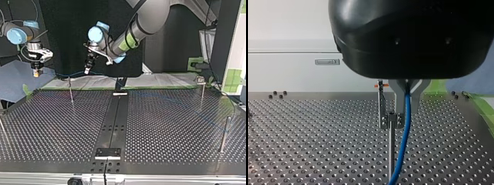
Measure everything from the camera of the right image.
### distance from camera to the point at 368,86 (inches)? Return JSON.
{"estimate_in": 46.3}

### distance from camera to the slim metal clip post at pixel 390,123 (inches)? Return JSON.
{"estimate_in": 11.5}

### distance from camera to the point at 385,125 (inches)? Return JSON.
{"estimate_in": 11.5}

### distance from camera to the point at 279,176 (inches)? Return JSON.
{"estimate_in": 14.7}

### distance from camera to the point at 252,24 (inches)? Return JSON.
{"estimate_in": 53.9}

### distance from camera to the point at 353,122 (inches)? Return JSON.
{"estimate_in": 21.0}

